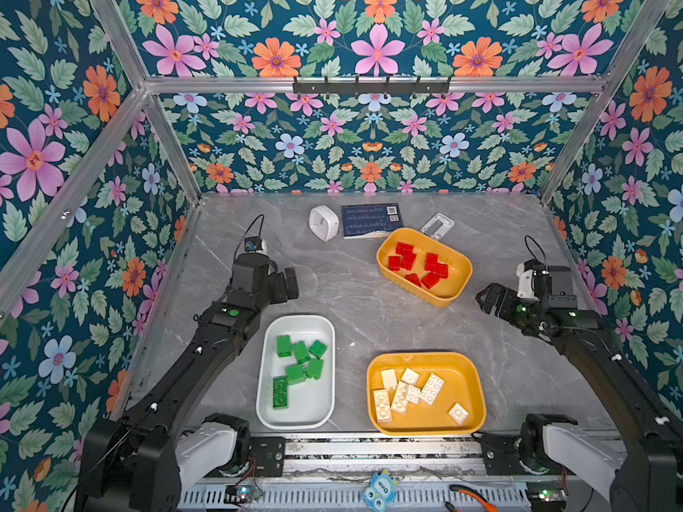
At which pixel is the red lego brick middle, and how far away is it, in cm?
(431, 260), 103.5 cm
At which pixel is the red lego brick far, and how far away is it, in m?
(405, 251), 1.052 m
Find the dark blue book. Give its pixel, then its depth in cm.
(358, 221), 113.9 cm
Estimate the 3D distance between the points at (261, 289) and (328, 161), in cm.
60.4
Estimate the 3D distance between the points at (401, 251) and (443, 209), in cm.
24.3
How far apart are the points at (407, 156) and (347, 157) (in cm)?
18.6
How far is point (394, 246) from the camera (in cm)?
105.4
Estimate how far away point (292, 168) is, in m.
1.181
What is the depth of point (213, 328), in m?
0.569
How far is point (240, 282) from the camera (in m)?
0.632
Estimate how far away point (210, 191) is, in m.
1.248
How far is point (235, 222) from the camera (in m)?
1.153
